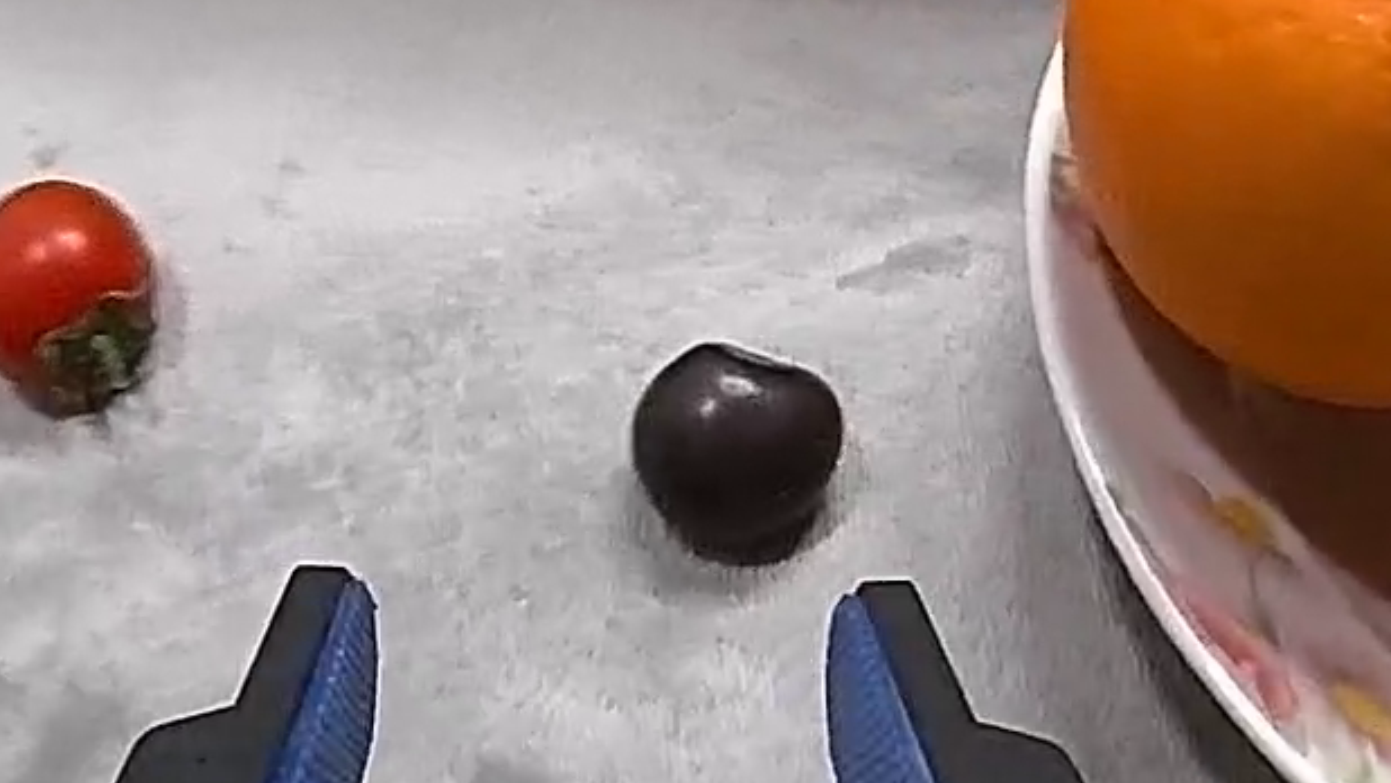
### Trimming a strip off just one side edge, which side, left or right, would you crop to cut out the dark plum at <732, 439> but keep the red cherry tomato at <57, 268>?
Right

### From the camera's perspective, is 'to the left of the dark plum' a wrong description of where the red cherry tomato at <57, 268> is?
No

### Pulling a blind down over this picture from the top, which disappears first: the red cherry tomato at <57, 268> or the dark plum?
The red cherry tomato

